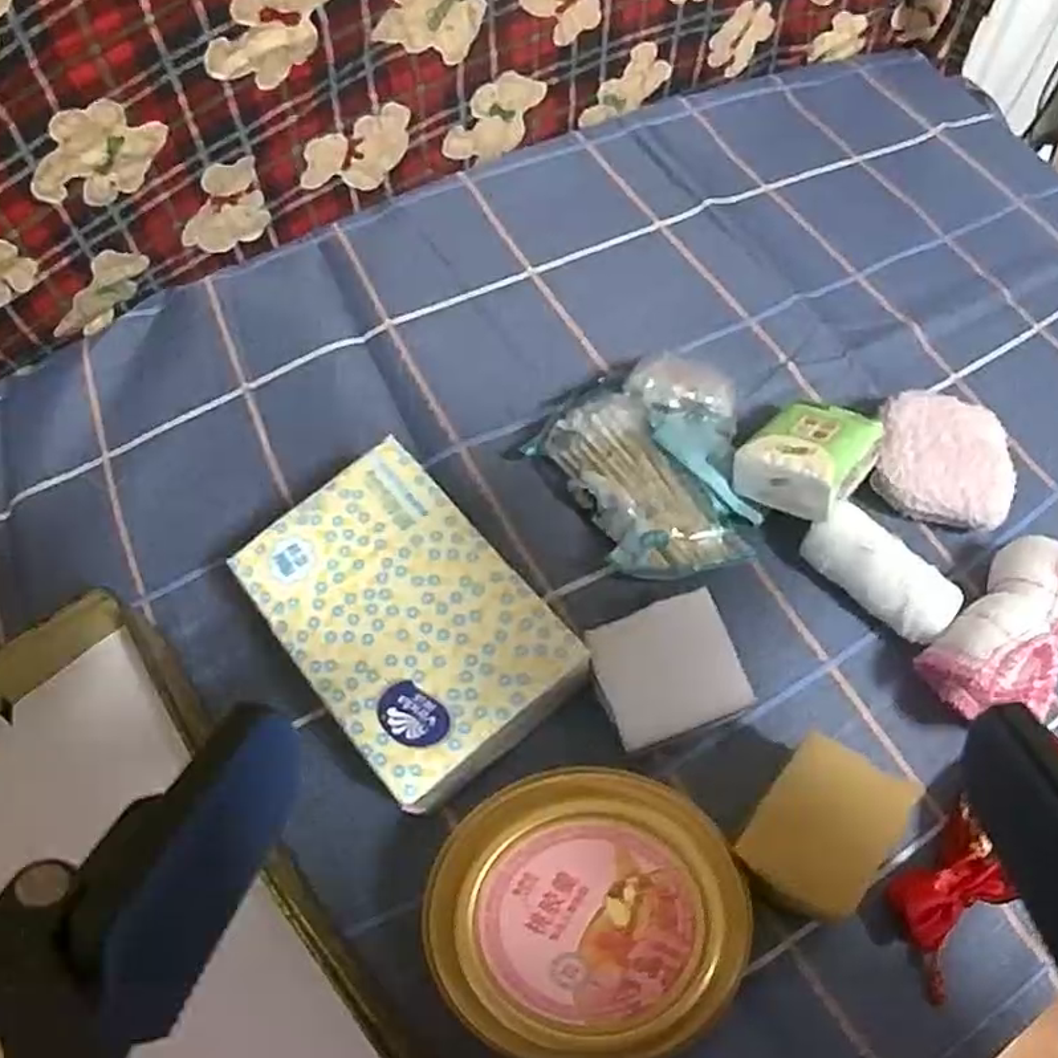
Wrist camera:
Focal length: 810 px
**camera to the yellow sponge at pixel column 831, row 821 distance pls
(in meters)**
0.288

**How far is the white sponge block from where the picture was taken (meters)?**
0.327

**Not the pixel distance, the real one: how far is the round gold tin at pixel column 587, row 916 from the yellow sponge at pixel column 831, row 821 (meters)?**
0.102

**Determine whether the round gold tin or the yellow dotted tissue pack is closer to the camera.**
round gold tin

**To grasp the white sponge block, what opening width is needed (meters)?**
0.060

